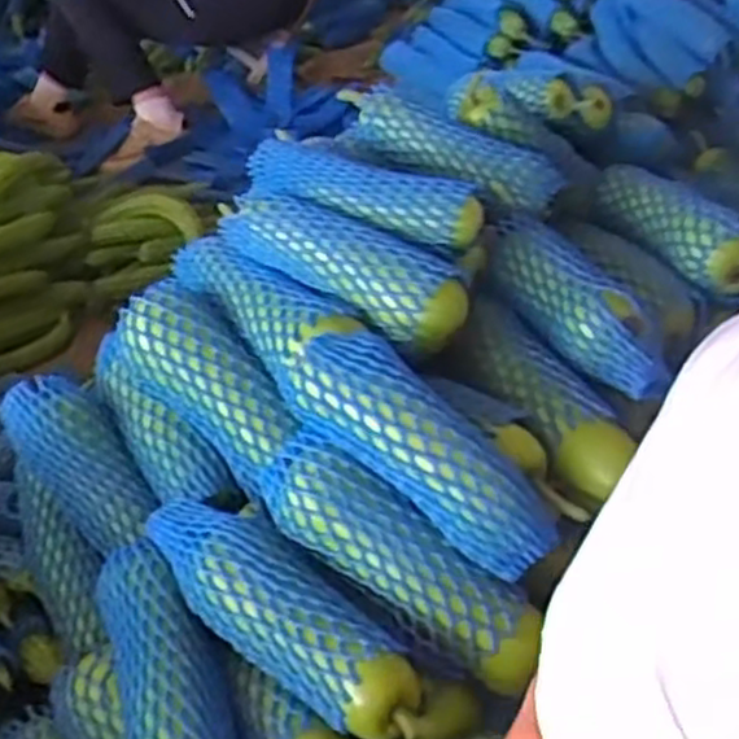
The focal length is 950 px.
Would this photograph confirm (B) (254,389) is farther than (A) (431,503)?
Yes

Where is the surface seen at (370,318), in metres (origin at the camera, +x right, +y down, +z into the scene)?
(0.001, -0.041, 0.762)

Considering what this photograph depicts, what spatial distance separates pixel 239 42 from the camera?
2.013 m

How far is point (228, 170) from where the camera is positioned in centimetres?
186.6

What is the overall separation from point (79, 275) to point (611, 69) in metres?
0.865

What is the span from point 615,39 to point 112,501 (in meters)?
0.918

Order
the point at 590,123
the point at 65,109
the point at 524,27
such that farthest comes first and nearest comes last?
1. the point at 65,109
2. the point at 524,27
3. the point at 590,123

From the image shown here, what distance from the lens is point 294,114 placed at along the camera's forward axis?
1955mm

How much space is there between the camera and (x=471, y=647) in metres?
0.661

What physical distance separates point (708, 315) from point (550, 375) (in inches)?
6.67

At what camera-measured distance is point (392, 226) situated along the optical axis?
2.628ft

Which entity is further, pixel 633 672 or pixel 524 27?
pixel 524 27

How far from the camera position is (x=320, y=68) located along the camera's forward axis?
2.234 m

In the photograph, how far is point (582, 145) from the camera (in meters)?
1.014

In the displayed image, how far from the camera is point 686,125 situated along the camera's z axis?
1234 millimetres

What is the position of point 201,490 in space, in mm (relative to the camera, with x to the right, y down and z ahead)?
(-141, 102, 807)

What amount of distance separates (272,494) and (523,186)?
1.215 ft

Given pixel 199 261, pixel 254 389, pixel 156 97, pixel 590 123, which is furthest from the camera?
pixel 156 97

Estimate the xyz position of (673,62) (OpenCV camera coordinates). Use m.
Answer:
(0.406, -0.409, 1.264)

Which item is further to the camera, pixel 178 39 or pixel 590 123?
pixel 178 39

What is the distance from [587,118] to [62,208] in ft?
2.899

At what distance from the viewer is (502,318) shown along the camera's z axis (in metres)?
0.834

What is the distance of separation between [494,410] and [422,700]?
8.54 inches
